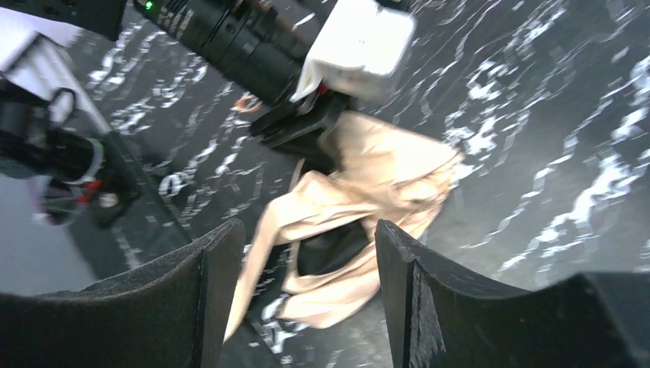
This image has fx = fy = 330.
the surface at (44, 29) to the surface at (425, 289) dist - 77.2 cm
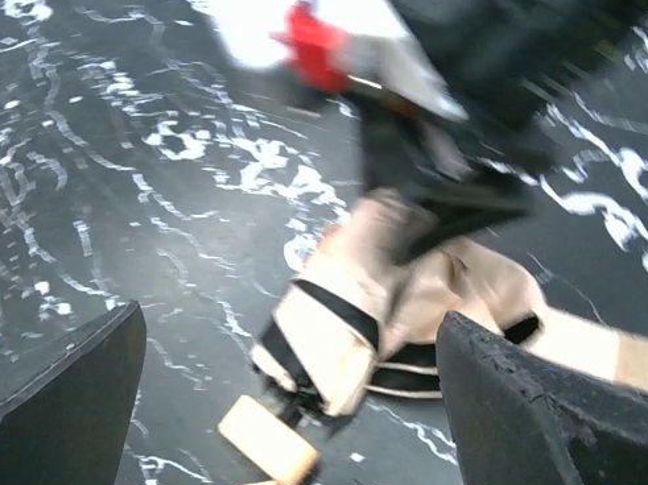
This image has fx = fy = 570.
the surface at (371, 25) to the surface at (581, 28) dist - 8.3 cm
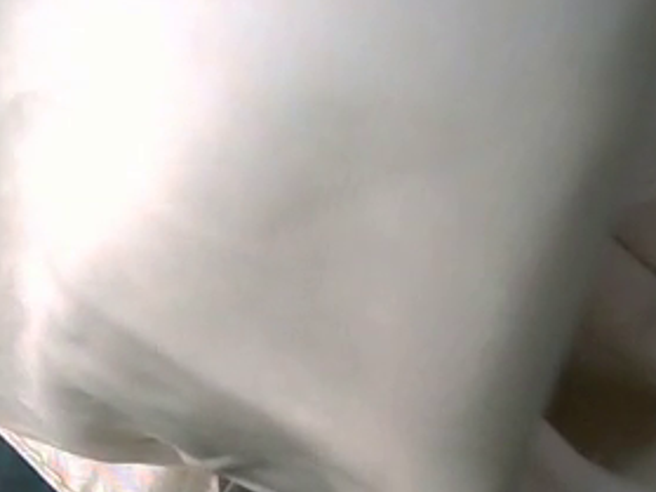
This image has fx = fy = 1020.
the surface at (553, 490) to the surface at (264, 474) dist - 3.0 cm
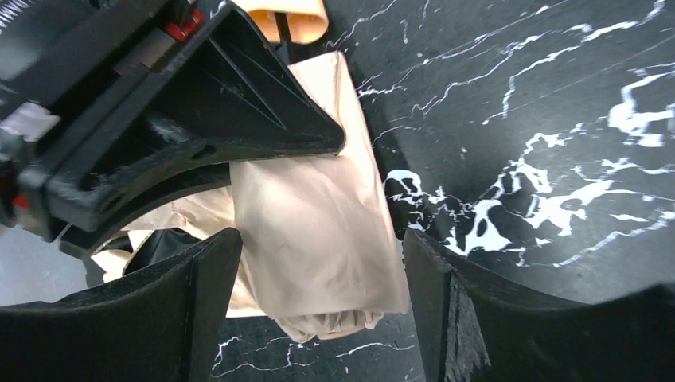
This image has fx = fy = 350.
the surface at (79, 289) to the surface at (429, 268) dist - 38.5 cm
